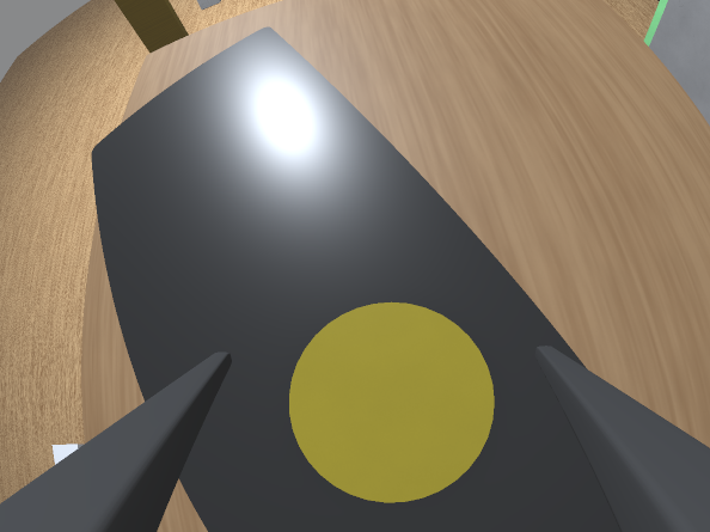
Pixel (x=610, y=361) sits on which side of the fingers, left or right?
Confirmed: right.

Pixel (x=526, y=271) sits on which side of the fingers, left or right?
Confirmed: right.

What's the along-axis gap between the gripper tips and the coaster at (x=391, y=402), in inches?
Roughly 2.0 inches.

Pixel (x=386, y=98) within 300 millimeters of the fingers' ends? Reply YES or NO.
YES.

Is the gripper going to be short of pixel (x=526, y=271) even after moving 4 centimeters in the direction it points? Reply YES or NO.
YES.

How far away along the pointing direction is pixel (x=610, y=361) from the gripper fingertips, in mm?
Something like 48 millimeters.

